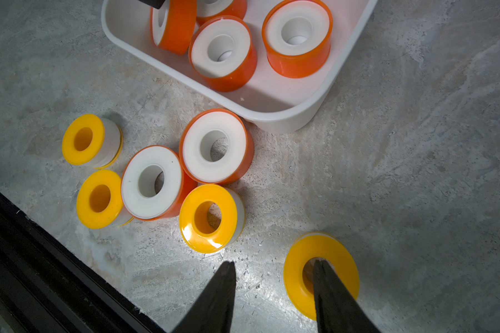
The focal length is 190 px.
For the sealing tape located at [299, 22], the stationary target, which direction must the yellow roll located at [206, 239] be moved horizontally in the image?
Answer: Right
Against the sealing tape, is the yellow roll down or up in the picture?
Answer: Down
